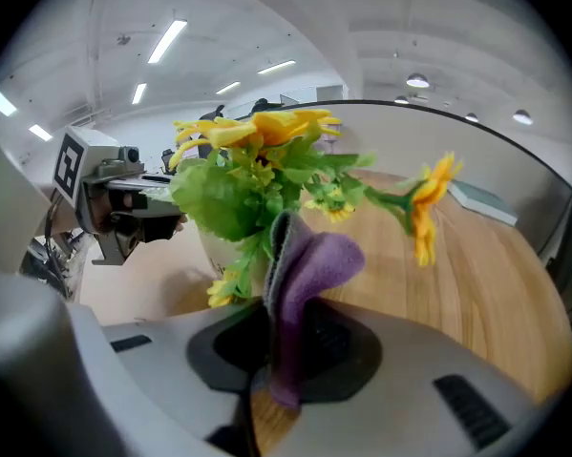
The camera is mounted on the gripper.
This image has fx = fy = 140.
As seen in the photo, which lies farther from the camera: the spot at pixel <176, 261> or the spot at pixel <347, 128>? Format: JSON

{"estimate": "spot at pixel <347, 128>"}

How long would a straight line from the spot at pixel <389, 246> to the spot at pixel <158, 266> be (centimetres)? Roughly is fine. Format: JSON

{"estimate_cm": 36}

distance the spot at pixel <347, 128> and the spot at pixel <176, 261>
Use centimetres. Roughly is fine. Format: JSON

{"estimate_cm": 61}

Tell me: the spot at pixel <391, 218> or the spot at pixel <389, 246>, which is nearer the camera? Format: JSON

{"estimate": "spot at pixel <389, 246>"}

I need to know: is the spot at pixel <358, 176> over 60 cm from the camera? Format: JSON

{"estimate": false}

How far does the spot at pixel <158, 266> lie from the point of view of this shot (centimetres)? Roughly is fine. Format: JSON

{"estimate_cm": 19}

